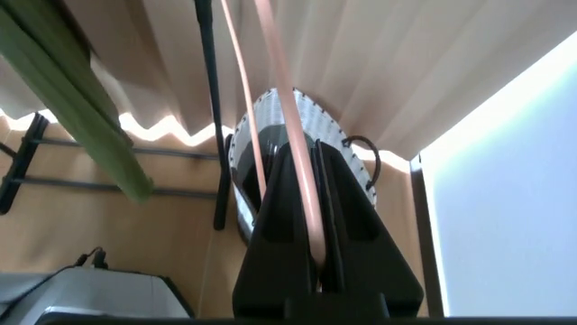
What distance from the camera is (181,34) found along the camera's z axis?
0.696 meters

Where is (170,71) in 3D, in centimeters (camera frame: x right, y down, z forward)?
(-32.2, -25.6, 82.2)

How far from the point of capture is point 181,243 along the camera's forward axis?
3.359 ft

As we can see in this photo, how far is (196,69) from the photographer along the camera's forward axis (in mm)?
805

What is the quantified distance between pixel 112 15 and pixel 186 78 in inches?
9.19

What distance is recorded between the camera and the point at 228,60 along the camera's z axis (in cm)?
74.8

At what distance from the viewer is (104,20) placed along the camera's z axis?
645 millimetres

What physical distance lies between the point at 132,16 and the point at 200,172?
0.580 m

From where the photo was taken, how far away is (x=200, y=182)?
109.5 cm

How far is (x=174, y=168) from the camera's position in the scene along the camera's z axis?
1.102 m

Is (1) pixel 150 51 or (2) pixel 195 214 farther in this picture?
(2) pixel 195 214

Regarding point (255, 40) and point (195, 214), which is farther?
point (195, 214)

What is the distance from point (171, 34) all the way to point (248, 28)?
18.7cm

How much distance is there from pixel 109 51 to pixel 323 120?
0.556m

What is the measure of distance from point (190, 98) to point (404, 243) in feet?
2.975

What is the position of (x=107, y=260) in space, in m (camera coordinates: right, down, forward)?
(-0.592, 0.325, 0.969)

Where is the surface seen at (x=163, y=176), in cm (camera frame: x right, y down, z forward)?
(-45.4, 5.1, 109.2)

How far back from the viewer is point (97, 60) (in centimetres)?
72.8

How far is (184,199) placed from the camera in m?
1.076

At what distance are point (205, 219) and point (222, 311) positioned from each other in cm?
31.3
